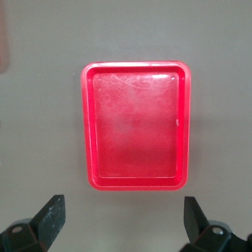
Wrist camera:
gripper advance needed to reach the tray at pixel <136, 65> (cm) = 35
